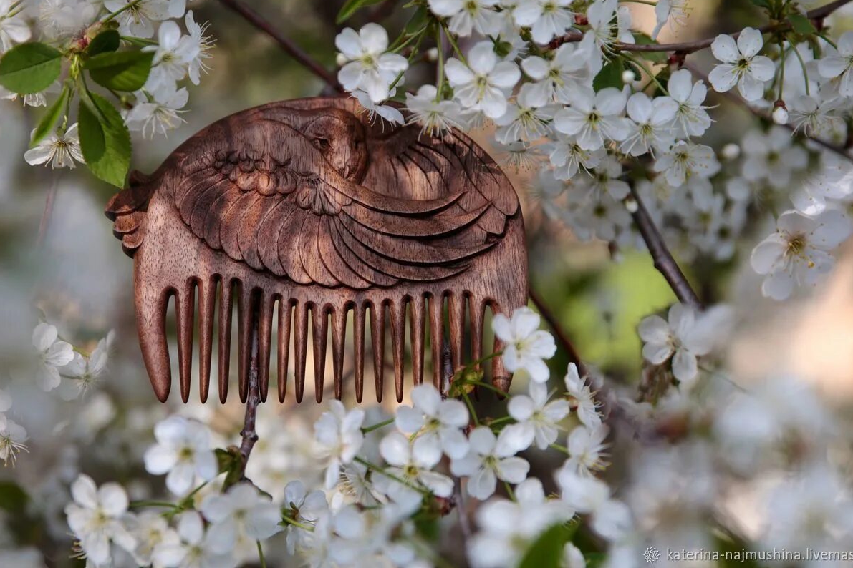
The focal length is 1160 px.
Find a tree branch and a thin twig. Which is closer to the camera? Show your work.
Tree branch: pixel (278, 37), depth ≈ 36.5 cm
Thin twig: pixel (250, 402), depth ≈ 31.6 cm
Compare the depths: 31.6 < 36.5
Answer: thin twig
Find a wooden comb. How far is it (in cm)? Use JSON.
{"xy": [319, 248], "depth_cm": 31.0}
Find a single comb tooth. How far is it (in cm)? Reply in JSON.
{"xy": [185, 334], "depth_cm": 30.9}
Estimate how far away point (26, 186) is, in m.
0.427
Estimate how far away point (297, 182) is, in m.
0.315
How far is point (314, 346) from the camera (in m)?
0.313
